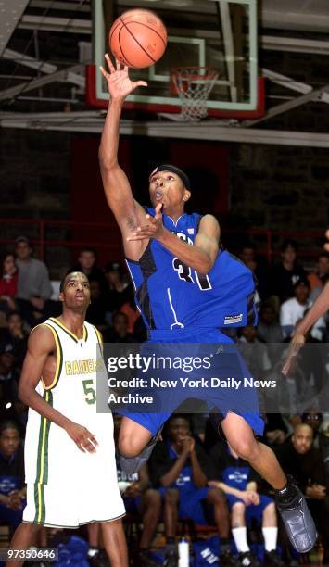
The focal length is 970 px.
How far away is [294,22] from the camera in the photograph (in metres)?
16.3

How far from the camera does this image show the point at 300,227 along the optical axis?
17547 mm

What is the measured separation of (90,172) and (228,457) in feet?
27.2

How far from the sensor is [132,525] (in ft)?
30.6

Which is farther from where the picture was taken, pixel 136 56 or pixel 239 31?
pixel 239 31

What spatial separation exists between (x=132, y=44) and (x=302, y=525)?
3155 millimetres

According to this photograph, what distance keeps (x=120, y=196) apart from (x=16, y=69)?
1145 centimetres

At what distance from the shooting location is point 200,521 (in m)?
9.24

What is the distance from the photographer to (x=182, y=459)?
9.30 metres

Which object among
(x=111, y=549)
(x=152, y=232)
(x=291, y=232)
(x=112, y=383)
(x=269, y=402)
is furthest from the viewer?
(x=291, y=232)

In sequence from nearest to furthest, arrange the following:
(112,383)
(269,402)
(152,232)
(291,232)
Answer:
(152,232) → (112,383) → (269,402) → (291,232)

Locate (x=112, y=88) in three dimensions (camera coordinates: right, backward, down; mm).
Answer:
(-284, -5344, -1069)

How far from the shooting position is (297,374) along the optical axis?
11312 mm

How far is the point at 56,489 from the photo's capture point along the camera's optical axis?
6.23 metres

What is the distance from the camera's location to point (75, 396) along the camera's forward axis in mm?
6488

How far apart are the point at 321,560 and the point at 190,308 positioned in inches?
185

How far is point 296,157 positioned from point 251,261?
5039mm

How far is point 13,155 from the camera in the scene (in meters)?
16.4

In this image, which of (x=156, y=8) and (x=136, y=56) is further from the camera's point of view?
(x=156, y=8)

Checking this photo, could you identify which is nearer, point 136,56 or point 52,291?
point 136,56

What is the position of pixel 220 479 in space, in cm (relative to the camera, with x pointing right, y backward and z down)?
(54, -945, 190)

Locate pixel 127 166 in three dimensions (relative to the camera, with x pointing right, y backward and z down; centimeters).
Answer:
(-64, -1695, -204)

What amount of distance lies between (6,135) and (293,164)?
17.0 feet
